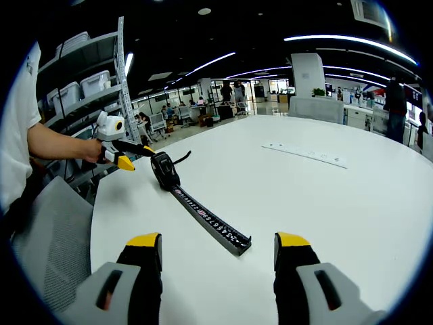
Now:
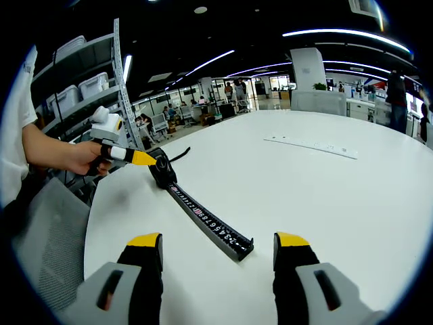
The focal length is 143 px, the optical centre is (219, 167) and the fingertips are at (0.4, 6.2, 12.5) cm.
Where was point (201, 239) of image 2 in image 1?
[204, 237]
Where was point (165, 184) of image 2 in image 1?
[169, 187]
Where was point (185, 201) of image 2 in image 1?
[189, 203]
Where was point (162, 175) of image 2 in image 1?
[167, 178]
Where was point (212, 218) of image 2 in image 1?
[215, 219]
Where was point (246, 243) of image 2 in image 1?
[245, 240]
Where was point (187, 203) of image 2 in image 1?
[191, 205]
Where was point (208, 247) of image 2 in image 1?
[211, 245]
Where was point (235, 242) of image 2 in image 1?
[236, 240]
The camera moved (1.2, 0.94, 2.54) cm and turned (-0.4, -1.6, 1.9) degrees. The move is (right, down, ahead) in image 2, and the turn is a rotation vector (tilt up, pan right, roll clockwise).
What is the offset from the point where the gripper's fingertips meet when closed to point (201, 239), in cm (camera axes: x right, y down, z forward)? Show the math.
Same point in image 1: (204, 237)
Lens distortion: too large to triangulate
Depth by eye ≈ 17.3 cm
Right of the camera ≈ -2.4 cm
Down from the camera ≈ 9.7 cm
Offset = (right, down, depth) - fingertips = (-2.4, 9.7, 17.3) - (0.4, 6.2, 12.5) = (-2.8, 3.5, 4.8) cm
Would closing now pinch that exact spot? no
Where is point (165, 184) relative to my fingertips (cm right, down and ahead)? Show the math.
Same point in image 1: (169, 187)
Lens distortion: small
Without the rotation = (169, 187) rotated by (0.4, 1.6, -1.9) degrees = (174, 187)
Disparity in x = 174 - 165 = 9 px, too small to triangulate
Depth by eye ≈ 30.2 cm
Right of the camera ≈ -12.0 cm
Down from the camera ≈ 3.9 cm
Offset = (right, down, depth) - fingertips = (-12.0, 3.9, 30.2) - (0.4, 6.2, 12.5) = (-12.4, -2.3, 17.7) cm
Would closing now pinch that exact spot? no
